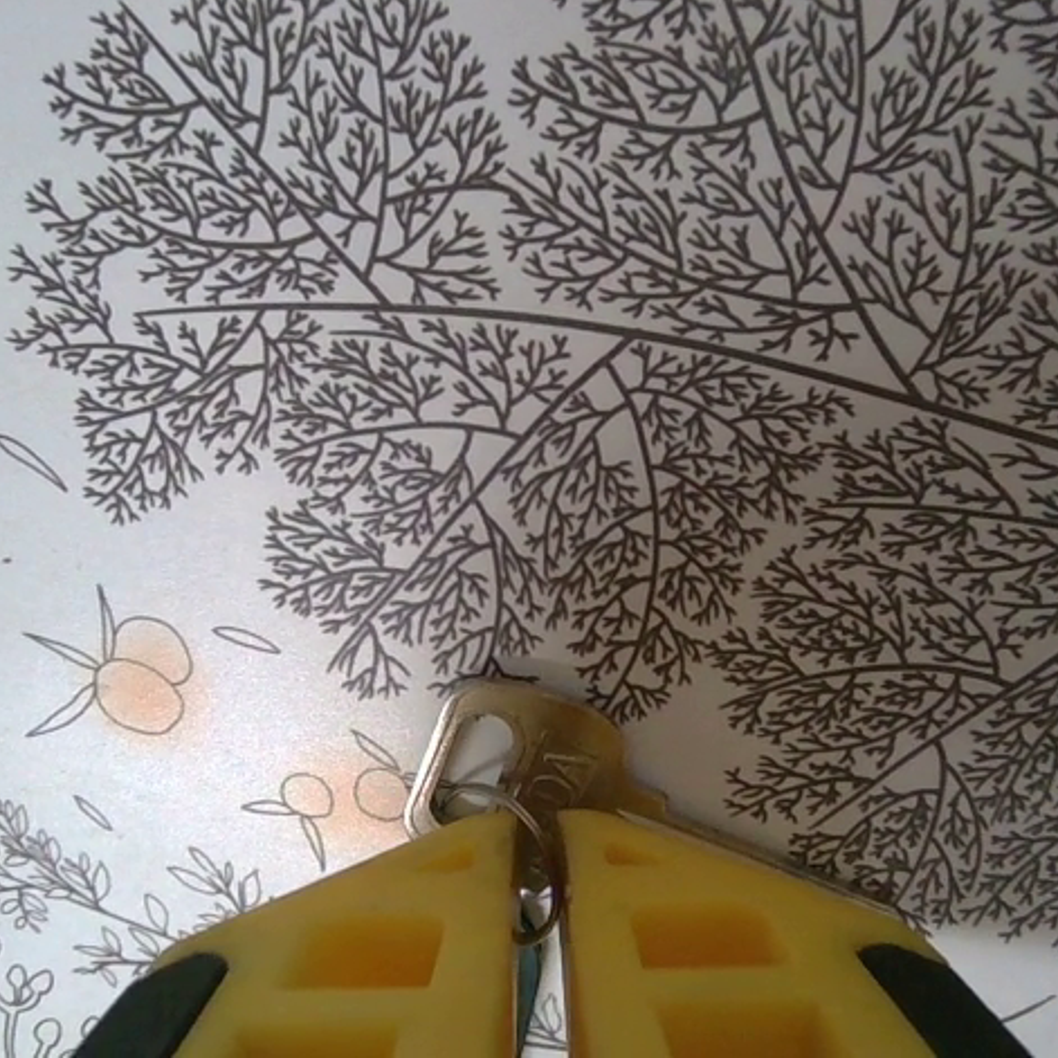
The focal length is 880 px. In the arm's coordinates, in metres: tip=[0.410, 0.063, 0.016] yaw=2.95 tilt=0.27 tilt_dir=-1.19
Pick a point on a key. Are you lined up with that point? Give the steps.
Key: pixel (472, 751)
Where the gripper would land: (543, 833)
Error right in the picture ≈ -0.007 m
Error up in the picture ≈ 0.010 m
Picture right, in the arm's axes = (cos(yaw), sin(yaw)) = (cos(2.95), sin(2.95)) = (-0.982, 0.190)
Picture up, in the arm's axes = (-sin(yaw), cos(yaw)) = (-0.190, -0.982)
Move = error right × picture right + error up × picture up = -0.007 × (-0.982, 0.190) + 0.010 × (-0.190, -0.982) = (0.005, -0.011) m
New position = tip + move = (0.410, 0.063) + (0.005, -0.011) = (0.415, 0.052) m
Distance to move = √(0.005² + (-0.011)²) = 0.012 m
Lined up (within 0.02 m)? 0.012 < 0.02, so yes
